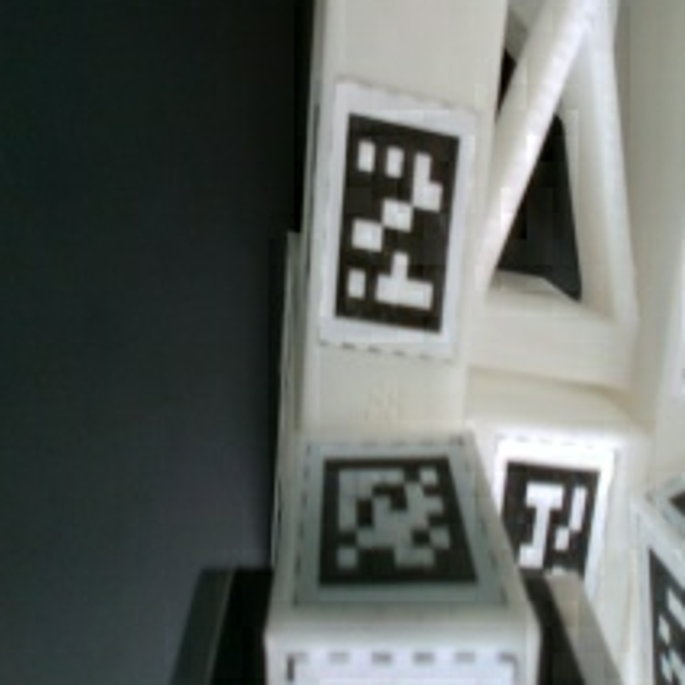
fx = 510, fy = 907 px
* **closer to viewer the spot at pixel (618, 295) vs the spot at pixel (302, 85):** spot at pixel (618, 295)
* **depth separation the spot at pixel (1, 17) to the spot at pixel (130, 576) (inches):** 1.4
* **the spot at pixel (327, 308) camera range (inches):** 3.5
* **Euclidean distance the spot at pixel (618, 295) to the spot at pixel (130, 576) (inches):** 7.0
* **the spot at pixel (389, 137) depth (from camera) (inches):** 3.4
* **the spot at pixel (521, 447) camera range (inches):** 3.9
